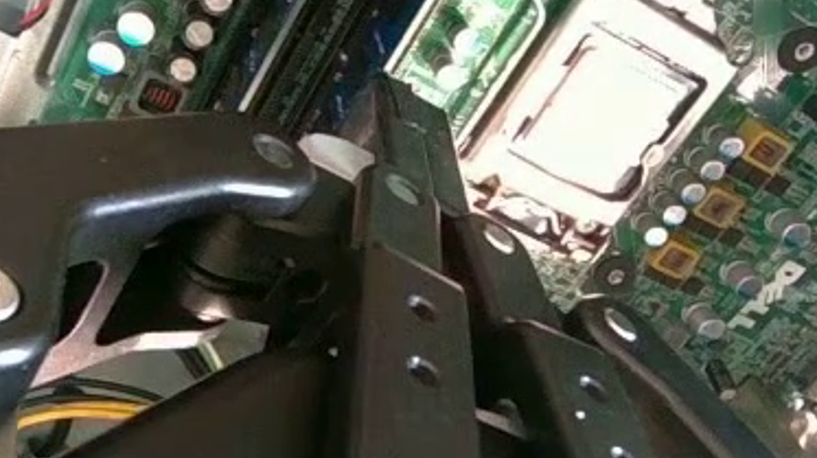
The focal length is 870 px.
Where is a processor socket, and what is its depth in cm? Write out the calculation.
Location: (623, 77)
Opposite edges: (524, 199), (673, 13)
Size in the image = √((673 - 524)² + (199 - 13)²) = 238 px
Actual size ≈ 5.6 cm
Distance from the camera = focal length · actual size / size in the image = 870 · 5.6 / 238 = 20.5 cm
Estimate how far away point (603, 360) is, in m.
0.105
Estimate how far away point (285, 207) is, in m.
0.115
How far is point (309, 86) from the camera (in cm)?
19.6
